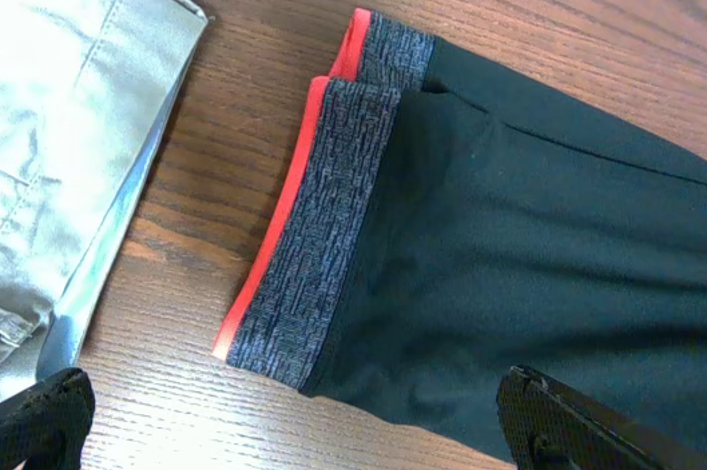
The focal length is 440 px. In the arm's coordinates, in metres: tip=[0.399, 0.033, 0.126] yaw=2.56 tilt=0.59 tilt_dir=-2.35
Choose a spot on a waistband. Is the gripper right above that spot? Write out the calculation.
Waistband: at (321, 237)
Spot straight below the gripper: (265, 334)
Offset right in the image ~ 0.029 m
Offset up in the image ~ 0.050 m
Image right, in the arm's axes = (cos(yaw), sin(yaw)) = (cos(2.56), sin(2.56)) = (-0.836, 0.549)
Image up, in the arm's axes = (-sin(yaw), cos(yaw)) = (-0.549, -0.836)
Move = offset right * image right + offset up * image up = 0.029 * (-0.836, 0.549) + 0.050 * (-0.549, -0.836) = (-0.052, -0.026) m
Goal = tip + move = (0.399, 0.033) + (-0.052, -0.026) = (0.347, 0.007) m
Distance to move = sqrt((-0.052)**2 + (-0.026)**2) = 0.058 m
Lined up (within 0.02 m)? 0.058 >= 0.02, so no
